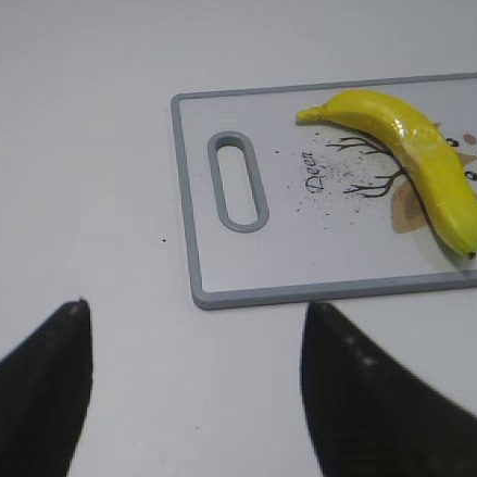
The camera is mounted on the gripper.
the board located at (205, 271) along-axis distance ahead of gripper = 0.25 m
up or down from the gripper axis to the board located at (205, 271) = down
